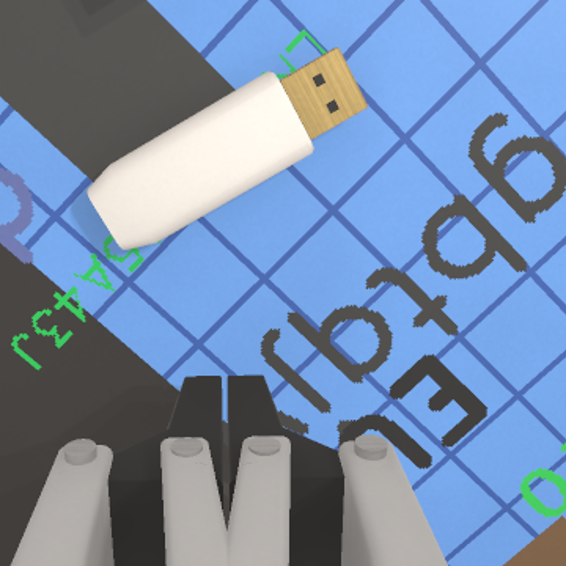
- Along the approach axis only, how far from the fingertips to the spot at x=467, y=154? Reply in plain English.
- About 2.0 cm.
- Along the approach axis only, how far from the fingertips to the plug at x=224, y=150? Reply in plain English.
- About 1.1 cm.
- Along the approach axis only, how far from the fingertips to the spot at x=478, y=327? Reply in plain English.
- About 1.8 cm.
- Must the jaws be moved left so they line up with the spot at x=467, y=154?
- nope
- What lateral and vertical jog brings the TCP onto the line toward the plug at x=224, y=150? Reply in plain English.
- Shift 0.0 cm to the left and 4.7 cm up.
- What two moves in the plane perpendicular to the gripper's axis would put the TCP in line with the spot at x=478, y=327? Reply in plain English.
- I'd say 5.2 cm to the right and 1.0 cm up.
